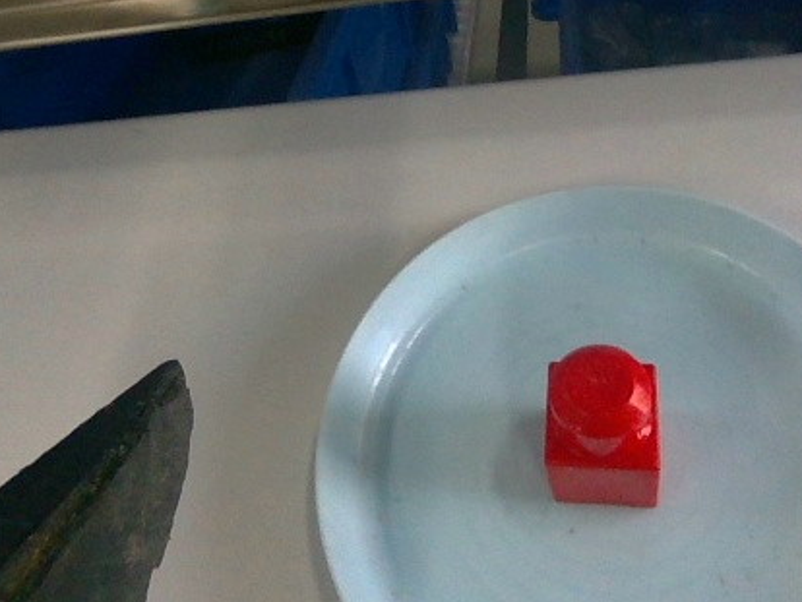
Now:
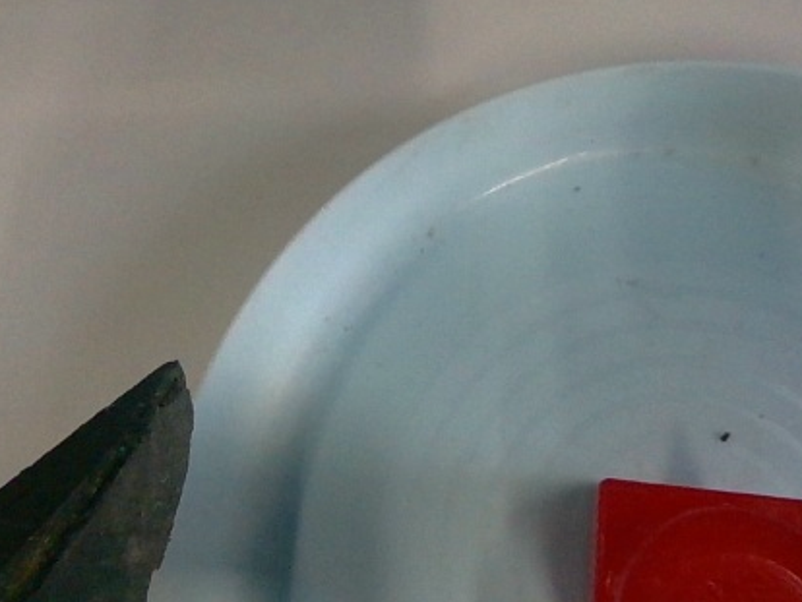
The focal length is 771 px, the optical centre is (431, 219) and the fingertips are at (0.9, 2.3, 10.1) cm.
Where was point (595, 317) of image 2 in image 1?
[557, 326]
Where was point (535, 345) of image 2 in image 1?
[524, 342]
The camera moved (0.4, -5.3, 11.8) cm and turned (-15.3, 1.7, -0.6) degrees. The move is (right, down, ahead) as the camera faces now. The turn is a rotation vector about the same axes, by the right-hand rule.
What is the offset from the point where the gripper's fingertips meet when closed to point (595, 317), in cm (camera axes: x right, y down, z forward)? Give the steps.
Same point in image 1: (557, 326)
Lens distortion: small
Corrected for the turn = (557, 326) rotated by (15.3, -1.7, 0.6) degrees = (533, 120)
Shift in y = 120 − 317 = -197 px
Pixels from centre = 120 − 219 = -99 px
Depth = (focal length × move down − pixels from centre × move ahead) ÷ shift = (771 × (-5.3) − (-99) × 11.8) ÷ (-197) = (-4086.3 − (-1168.2)) ÷ (-197) = -2918.1 ÷ (-197) = 14.8 cm
Right of the camera = (x − centre x) × depth ÷ focal length = (595 − 431) × 14.8 ÷ 771 = 3.1 cm
Down from the camera = (y − centre y) × depth ÷ focal length = (317 − 219) × 14.8 ÷ 771 = 1.9 cm
Offset = (right, down, depth) − fingertips = (3.1, 1.9, 14.8) − (0.9, 2.3, 10.1) = (2.2, -0.4, 4.7) cm
If I closed now, would that point be between the fingertips? no
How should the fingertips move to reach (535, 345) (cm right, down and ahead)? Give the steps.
Same point in image 1: (524, 342)
Lens distortion: small
Corrected for the turn = (524, 342) rotated by (15.3, -1.7, 0.6) degrees = (500, 136)
Shift in y = 136 − 345 = -209 px
Pixels from centre = 136 − 219 = -83 px
Depth = (focal length × move down − pixels from centre × move ahead) ÷ shift = (771 × (-5.3) − (-83) × 11.8) ÷ (-209) = (-4086.3 − (-979.4)) ÷ (-209) = -3106.9 ÷ (-209) = 14.9 cm
Right of the camera = (x − centre x) × depth ÷ focal length = (535 − 431) × 14.9 ÷ 771 = 2.0 cm
Down from the camera = (y − centre y) × depth ÷ focal length = (345 − 219) × 14.9 ÷ 771 = 2.4 cm
Offset = (right, down, depth) − fingertips = (2.0, 2.4, 14.9) − (0.9, 2.3, 10.1) = (1.1, 0.1, 4.8) cm
If I closed now, would that point be between the fingertips? no
